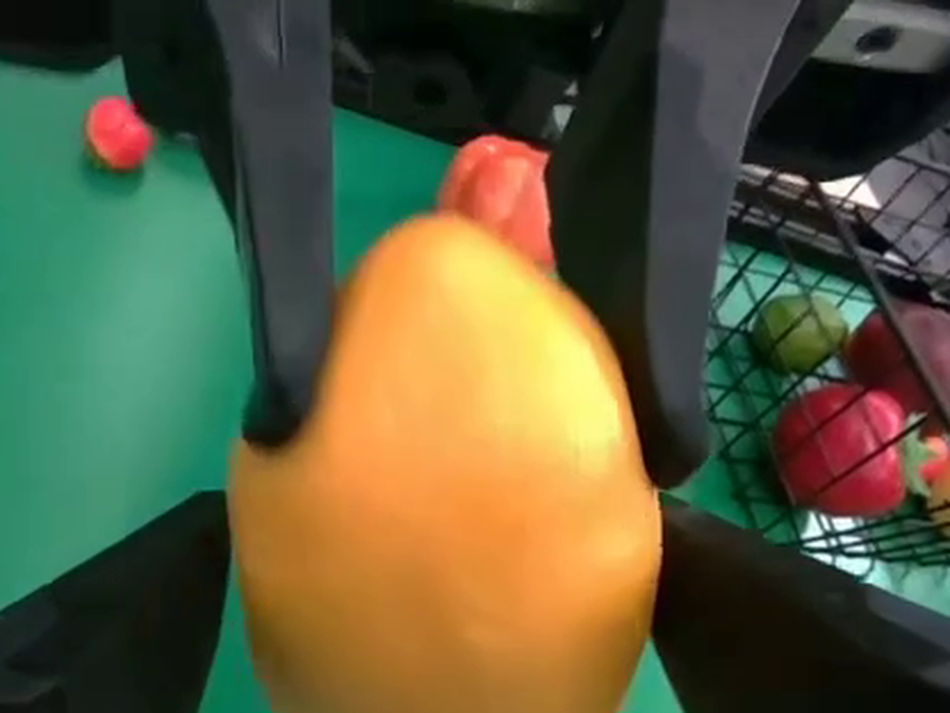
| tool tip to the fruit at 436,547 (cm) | 3 |
